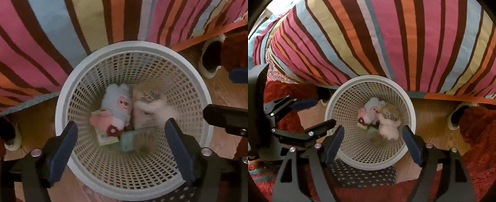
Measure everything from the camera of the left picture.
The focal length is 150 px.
Of the small printed packet seen at [107, 139] and the point at [177, 25], the more distant from the viewpoint is the small printed packet seen at [107, 139].
Relative to the camera, the white lattice wastebasket seen at [62, 103] sits at a depth of 19.5 centimetres.
As the crow flies, the small printed packet seen at [107, 139] to the blue-and-pink plush toy seen at [117, 106] is 8.2 centimetres.
